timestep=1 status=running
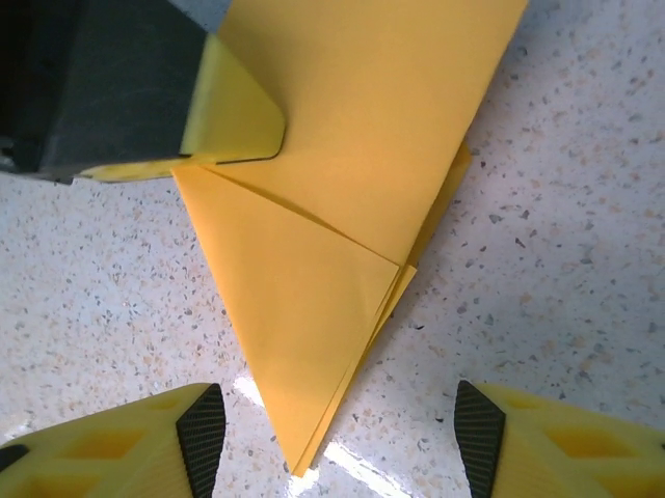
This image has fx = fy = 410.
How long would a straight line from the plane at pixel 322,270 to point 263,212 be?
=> 29 millimeters.
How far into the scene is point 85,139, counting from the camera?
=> 105 millimeters.
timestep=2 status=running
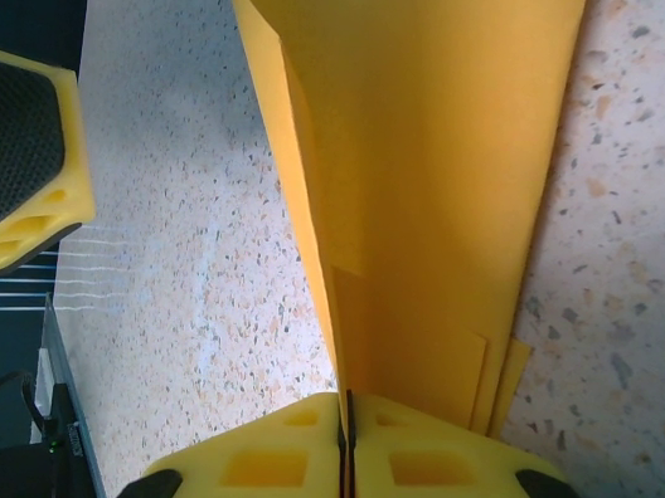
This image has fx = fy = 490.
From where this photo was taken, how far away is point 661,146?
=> 63 millimeters.
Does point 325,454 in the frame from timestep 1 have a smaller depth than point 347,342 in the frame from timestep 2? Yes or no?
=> No.
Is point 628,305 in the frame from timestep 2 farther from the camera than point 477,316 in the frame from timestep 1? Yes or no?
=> No.
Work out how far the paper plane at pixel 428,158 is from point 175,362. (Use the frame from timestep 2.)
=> 167 millimeters.
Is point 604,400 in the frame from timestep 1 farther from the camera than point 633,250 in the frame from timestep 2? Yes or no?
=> Yes.
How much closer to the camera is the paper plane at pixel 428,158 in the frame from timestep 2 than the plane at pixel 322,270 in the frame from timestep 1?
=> 53 millimeters.
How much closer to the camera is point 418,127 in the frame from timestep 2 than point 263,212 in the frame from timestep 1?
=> 53 millimeters.
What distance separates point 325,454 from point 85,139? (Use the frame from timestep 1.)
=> 133 millimeters.
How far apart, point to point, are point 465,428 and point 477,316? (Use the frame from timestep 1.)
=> 61 millimeters.
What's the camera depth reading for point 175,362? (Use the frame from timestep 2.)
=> 216 millimeters.
